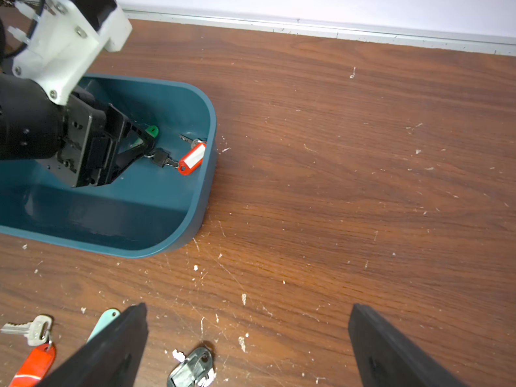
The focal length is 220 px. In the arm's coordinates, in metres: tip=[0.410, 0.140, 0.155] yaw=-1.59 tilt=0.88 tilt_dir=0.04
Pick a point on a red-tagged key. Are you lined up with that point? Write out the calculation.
Red-tagged key: pixel (34, 369)
Where the gripper would land if it went straight down: (247, 307)
Gap right in the image ≈ -0.205 m
Gap up in the image ≈ -0.053 m
Image right, in the arm's axes = (cos(yaw), sin(yaw)) = (cos(-1.59), sin(-1.59)) = (-0.019, -1.000)
Image up, in the arm's axes = (-sin(yaw), cos(yaw)) = (1.000, -0.019)
Move = gap right × image right + gap up × image up = -0.205 × (-0.019, -1.000) + (-0.053) × (1.000, -0.019) = (-0.049, 0.206) m
Target = tip + move = (0.410, 0.140) + (-0.049, 0.206) = (0.361, 0.346) m
Length of the move = √((-0.049)² + 0.206²) = 0.212 m
Lined up (within 0.02 m)? 0.212 ≥ 0.02, so no
